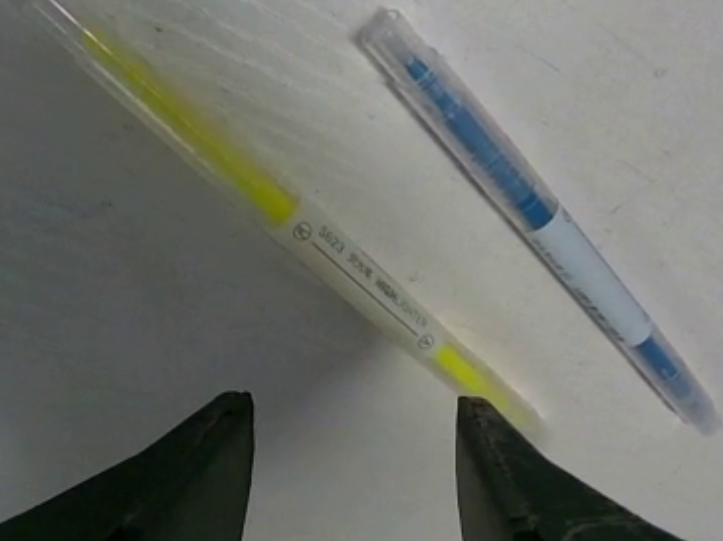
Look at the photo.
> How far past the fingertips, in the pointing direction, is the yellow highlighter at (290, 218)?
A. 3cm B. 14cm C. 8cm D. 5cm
A
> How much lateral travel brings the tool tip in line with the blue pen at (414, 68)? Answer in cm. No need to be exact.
1cm to the right
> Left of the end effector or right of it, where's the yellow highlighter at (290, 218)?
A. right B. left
B
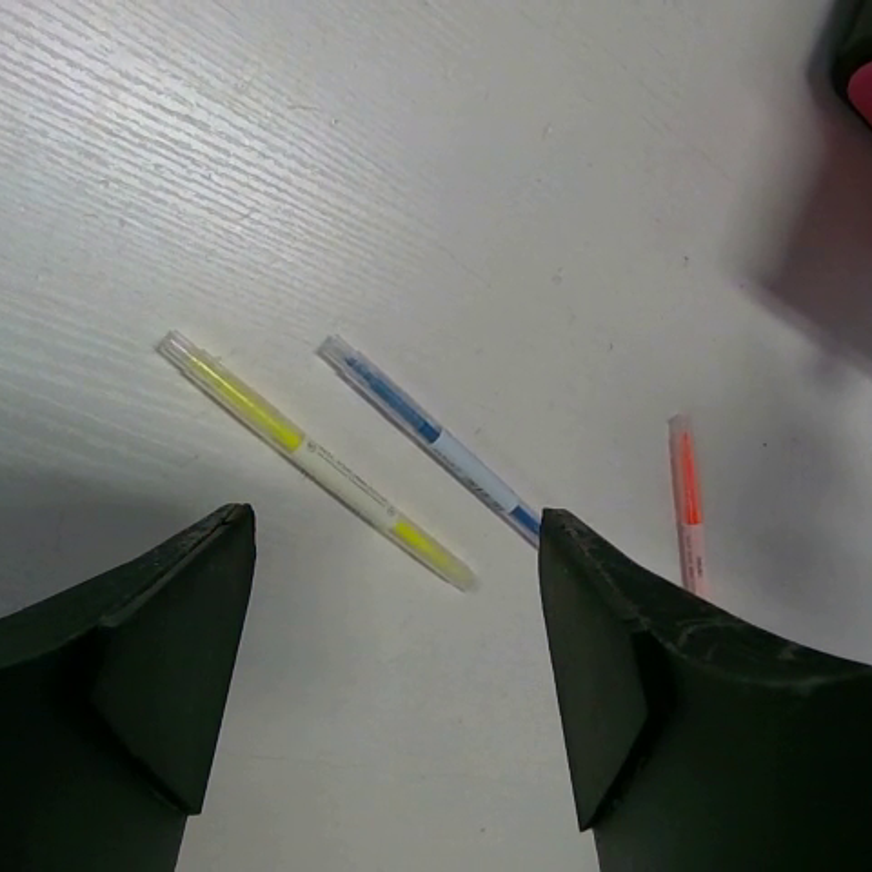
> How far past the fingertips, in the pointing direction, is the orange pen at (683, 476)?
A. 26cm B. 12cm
B
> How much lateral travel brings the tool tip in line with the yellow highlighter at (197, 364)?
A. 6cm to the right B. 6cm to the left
B
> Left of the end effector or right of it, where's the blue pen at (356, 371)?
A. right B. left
B
